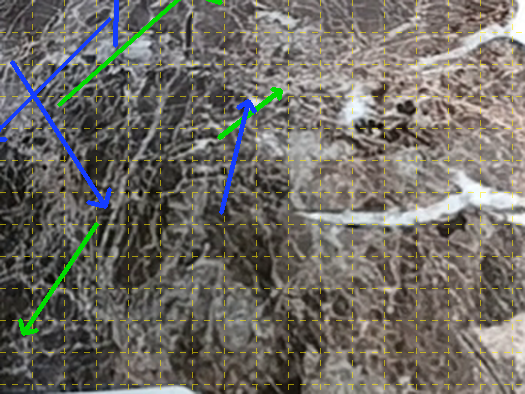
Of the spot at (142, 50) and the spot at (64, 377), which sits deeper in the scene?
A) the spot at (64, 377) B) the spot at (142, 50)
B
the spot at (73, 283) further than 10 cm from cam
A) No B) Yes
B
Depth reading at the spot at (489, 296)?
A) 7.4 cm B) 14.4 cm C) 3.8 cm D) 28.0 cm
B
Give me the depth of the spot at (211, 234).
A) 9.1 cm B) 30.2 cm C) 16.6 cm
C
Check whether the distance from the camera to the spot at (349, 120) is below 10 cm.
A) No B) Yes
A
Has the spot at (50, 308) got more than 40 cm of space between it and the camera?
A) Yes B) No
B
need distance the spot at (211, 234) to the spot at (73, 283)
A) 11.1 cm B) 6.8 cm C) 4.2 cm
C
